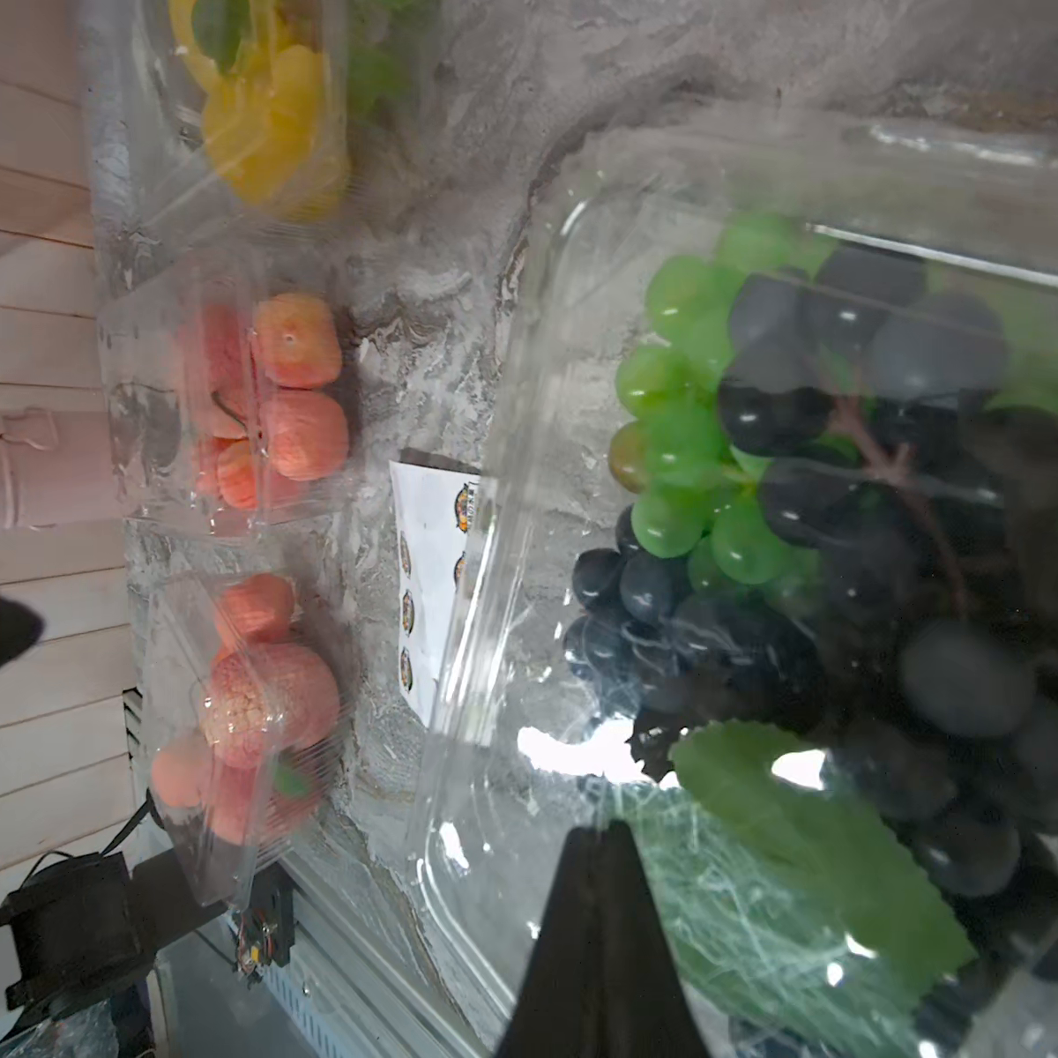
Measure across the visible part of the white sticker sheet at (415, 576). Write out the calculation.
Actual span ≈ 11.5 cm
Edges: (399, 671), (437, 456)
Span in the image = √((437 - 399)² + (671 - 456)²) = 218 px
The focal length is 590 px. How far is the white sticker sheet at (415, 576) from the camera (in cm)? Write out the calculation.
Distance from the camera = focal length × actual span / span in the image = 590 × 11.5 / 218 = 31.1 cm
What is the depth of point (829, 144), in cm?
15.9
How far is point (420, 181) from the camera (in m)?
0.266
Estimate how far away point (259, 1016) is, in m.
0.519
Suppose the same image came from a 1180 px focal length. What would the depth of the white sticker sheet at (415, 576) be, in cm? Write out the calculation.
Distance from the camera = focal length × actual span / span in the image = 1180 × 11.5 / 218 = 62.2 cm
